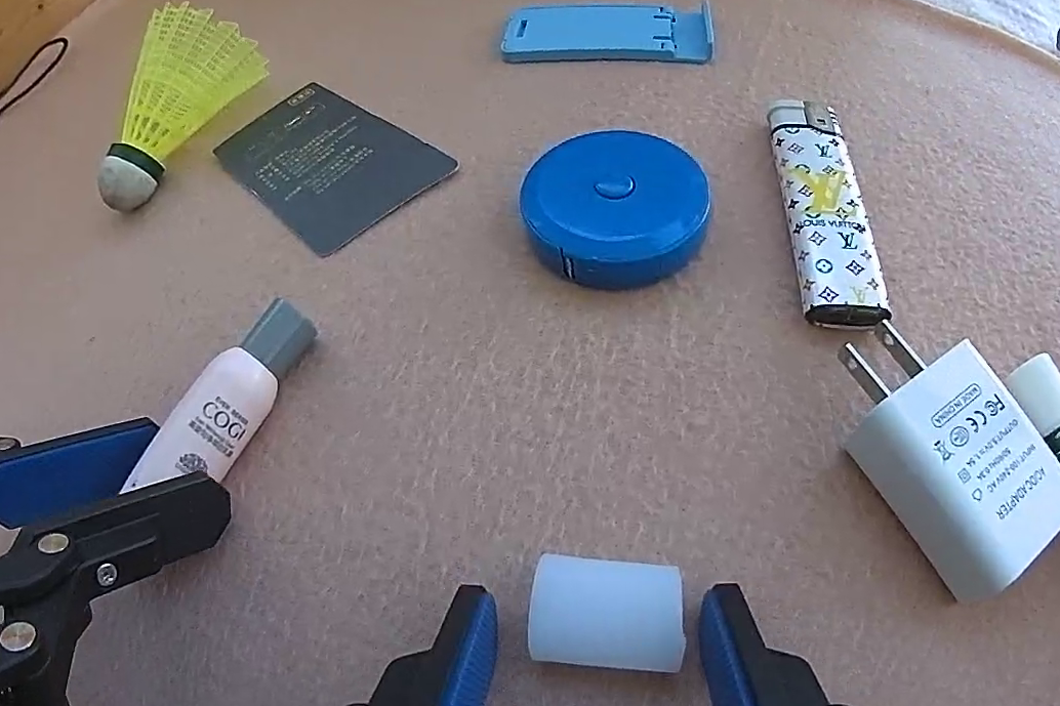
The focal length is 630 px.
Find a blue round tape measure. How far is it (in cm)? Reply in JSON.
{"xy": [614, 209], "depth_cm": 15.1}
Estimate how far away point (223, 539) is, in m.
0.137
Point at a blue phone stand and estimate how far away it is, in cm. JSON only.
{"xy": [606, 32], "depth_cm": 19.9}
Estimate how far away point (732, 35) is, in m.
0.204
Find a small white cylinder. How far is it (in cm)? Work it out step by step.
Position in the image: (606, 612)
Endpoints: (528, 606), (684, 621)
Apparent span = √((684 - 528)² + (621 - 606)²) = 157 px
True span ≈ 3.0 cm
Distance from the camera = focal length × true span / apparent span = 630 × 3.0 / 157 = 12.0 cm
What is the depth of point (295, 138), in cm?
19.2
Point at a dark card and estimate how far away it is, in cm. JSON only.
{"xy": [334, 168], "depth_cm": 18.3}
